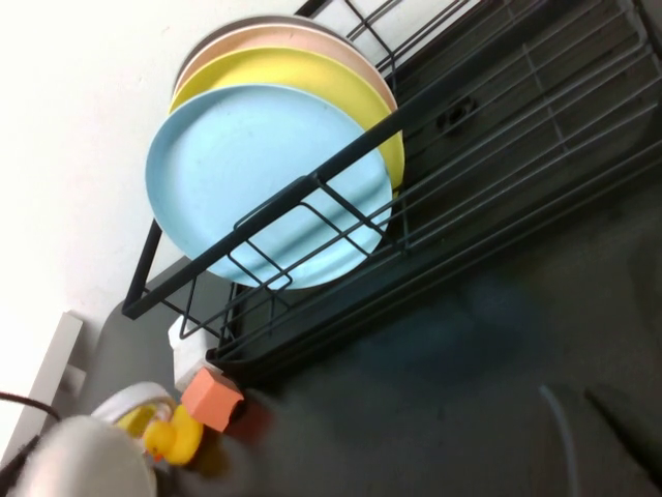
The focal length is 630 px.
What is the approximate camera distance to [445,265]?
0.463 metres

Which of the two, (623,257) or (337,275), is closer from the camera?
(623,257)

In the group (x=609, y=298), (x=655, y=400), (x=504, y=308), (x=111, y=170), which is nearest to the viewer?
(x=655, y=400)

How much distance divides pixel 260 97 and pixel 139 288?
184 millimetres

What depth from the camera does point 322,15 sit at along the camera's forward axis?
2.137ft

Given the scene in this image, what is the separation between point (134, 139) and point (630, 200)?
1.881ft

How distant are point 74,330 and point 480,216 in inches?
29.10

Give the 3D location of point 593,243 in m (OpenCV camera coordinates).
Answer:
(0.164, -0.011, 0.391)

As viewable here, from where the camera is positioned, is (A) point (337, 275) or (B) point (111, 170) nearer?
(A) point (337, 275)

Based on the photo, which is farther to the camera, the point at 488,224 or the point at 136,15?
the point at 136,15

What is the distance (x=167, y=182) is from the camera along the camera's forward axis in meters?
0.499

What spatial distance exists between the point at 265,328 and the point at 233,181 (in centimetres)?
13.6

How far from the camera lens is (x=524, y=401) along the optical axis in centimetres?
36.4

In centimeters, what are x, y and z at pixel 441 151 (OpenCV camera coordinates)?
(9.6, -9.4, 53.5)

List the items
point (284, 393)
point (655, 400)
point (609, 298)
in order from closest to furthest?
point (655, 400)
point (609, 298)
point (284, 393)

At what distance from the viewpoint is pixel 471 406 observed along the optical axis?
387mm

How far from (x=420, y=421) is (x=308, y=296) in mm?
169

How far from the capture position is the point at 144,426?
1.931 ft

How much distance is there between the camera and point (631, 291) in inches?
14.08

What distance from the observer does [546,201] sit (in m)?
0.431

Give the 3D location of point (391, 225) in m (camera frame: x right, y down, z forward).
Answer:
(0.052, -0.030, 0.513)

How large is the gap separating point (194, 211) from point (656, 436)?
0.458m

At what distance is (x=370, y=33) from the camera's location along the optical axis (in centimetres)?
66.3
